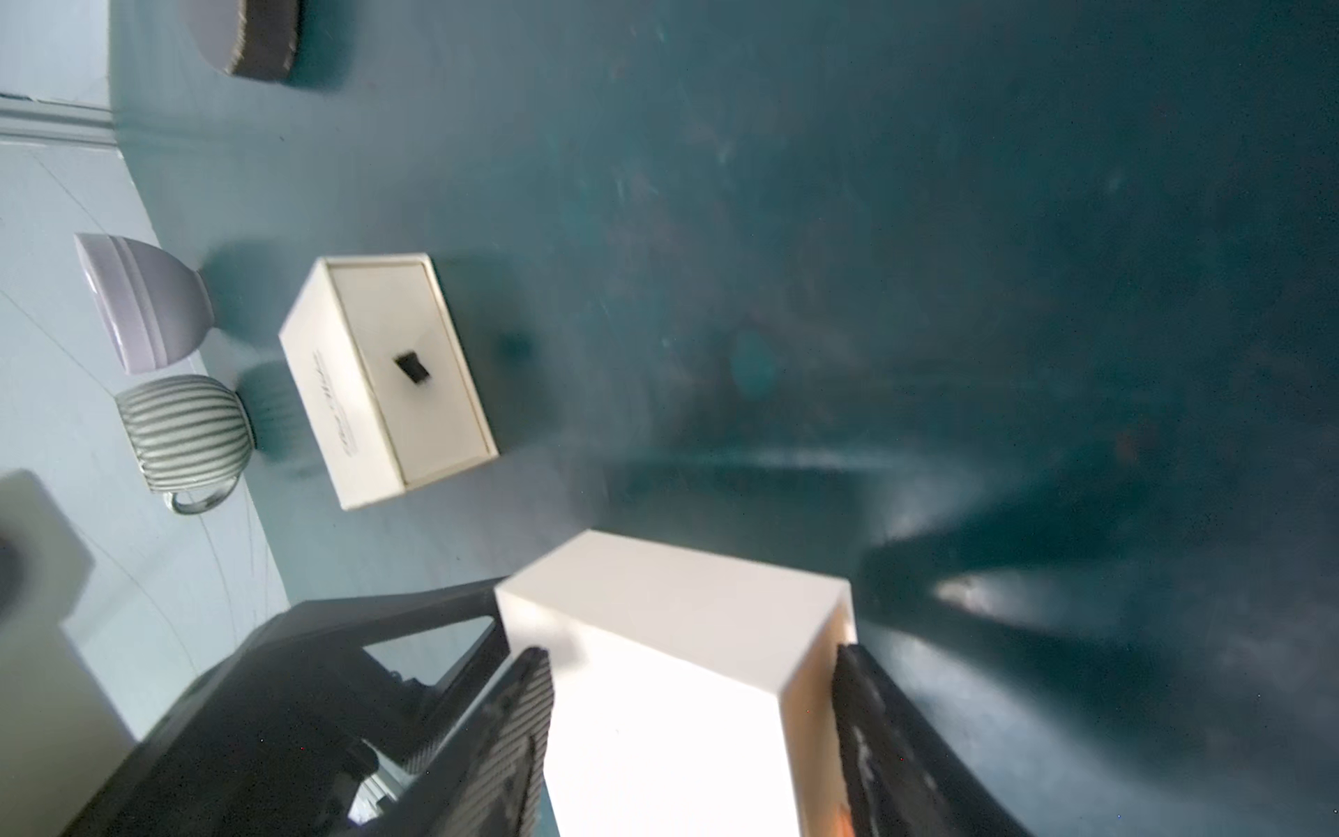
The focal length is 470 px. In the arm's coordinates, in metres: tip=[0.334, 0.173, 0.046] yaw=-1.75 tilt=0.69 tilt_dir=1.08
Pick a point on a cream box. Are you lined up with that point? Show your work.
Cream box: at (674, 602)
Spot straight below the gripper: (679, 679)
Gap right in the picture ≈ -0.010 m
Gap up in the picture ≈ 0.006 m
Picture right, in the arm's axes = (cos(yaw), sin(yaw)) = (cos(-1.75), sin(-1.75)) = (-0.178, -0.984)
Picture up, in the arm's axes = (-sin(yaw), cos(yaw)) = (0.984, -0.178)
Move = gap right * picture right + gap up * picture up = -0.010 * (-0.178, -0.984) + 0.006 * (0.984, -0.178) = (0.008, 0.009) m
Target = tip + move = (0.334, 0.173) + (0.008, 0.009) = (0.342, 0.182) m
Distance to move = sqrt(0.008^2 + 0.009^2) = 0.012 m
Lined up (within 0.02 m)? 0.012 < 0.02, so yes
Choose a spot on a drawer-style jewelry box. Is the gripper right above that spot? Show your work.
Drawer-style jewelry box: at (388, 377)
Spot straight below the gripper: (679, 679)
Gap right in the picture ≈ -0.139 m
Gap up in the picture ≈ 0.040 m
Picture right, in the arm's axes = (cos(yaw), sin(yaw)) = (cos(-1.75), sin(-1.75)) = (-0.178, -0.984)
Picture up, in the arm's axes = (-sin(yaw), cos(yaw)) = (0.984, -0.178)
Move = gap right * picture right + gap up * picture up = -0.139 * (-0.178, -0.984) + 0.040 * (0.984, -0.178) = (0.064, 0.130) m
Target = tip + move = (0.334, 0.173) + (0.064, 0.130) = (0.398, 0.303) m
Distance to move = sqrt(0.064^2 + 0.130^2) = 0.145 m
Lined up (within 0.02 m)? 0.145 >= 0.02, so no
